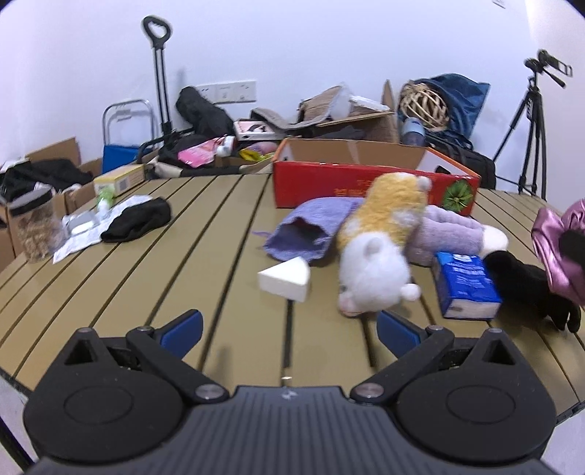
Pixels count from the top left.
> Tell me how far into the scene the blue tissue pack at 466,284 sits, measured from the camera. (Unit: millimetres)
Approximately 199 millimetres.
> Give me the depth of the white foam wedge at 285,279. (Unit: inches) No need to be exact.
The depth is 9 inches.
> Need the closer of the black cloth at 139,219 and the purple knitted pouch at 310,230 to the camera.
The nearer one is the purple knitted pouch.
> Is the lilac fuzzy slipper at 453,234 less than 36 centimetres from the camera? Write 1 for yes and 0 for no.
1
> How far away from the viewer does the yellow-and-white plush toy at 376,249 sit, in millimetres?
The depth is 187 millimetres.
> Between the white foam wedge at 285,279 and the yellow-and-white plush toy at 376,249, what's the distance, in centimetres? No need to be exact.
Roughly 8 centimetres.
